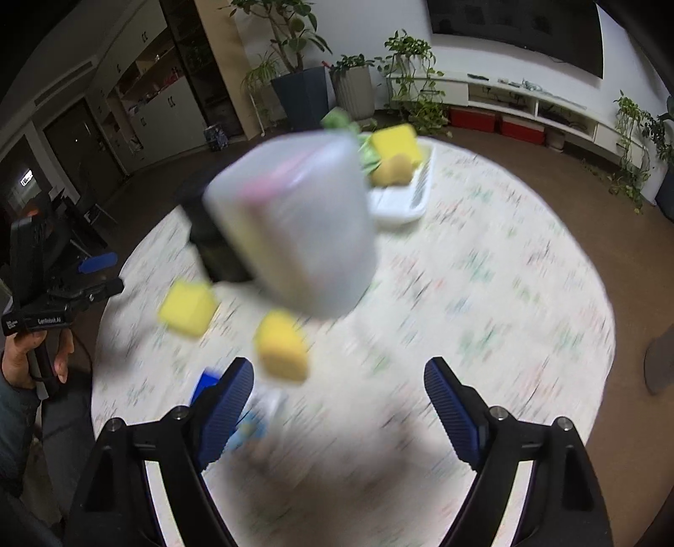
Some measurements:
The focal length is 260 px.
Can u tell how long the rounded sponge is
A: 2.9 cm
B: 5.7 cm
B: 5.7 cm
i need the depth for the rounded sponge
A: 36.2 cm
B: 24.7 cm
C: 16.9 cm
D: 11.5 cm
C: 16.9 cm
